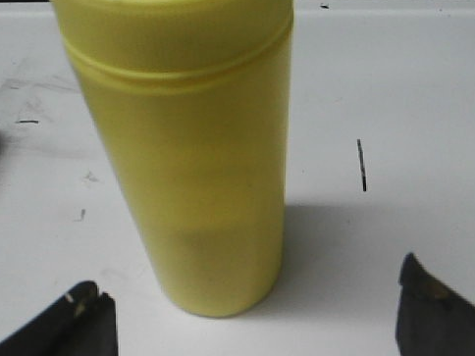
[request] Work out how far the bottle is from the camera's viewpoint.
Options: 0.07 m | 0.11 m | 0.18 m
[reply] 0.11 m
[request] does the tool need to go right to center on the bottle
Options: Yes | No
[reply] No
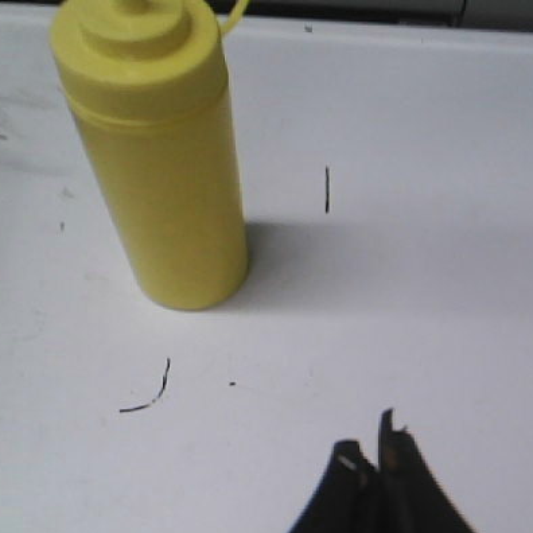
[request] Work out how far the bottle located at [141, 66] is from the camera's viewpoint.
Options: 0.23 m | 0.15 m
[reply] 0.23 m
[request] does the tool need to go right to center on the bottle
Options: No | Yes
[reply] No
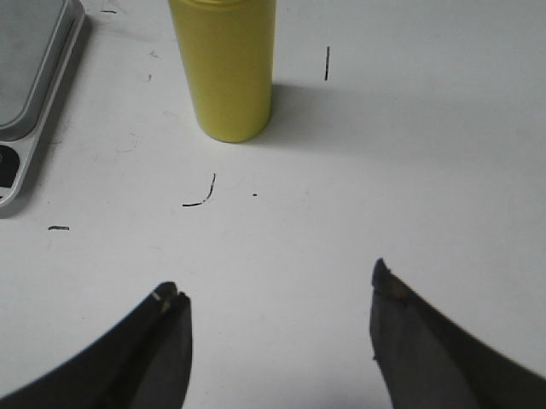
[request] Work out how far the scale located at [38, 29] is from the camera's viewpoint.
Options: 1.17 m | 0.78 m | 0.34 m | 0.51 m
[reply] 0.34 m
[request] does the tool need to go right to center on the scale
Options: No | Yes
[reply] No
